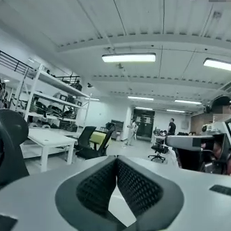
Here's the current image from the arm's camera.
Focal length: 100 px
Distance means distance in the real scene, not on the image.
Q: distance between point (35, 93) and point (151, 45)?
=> 2.65 metres
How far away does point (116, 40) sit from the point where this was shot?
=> 1.85 metres
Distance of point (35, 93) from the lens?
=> 1.76 metres
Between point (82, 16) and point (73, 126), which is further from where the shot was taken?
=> Point (73, 126)
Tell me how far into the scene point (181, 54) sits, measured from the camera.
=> 1.99 metres
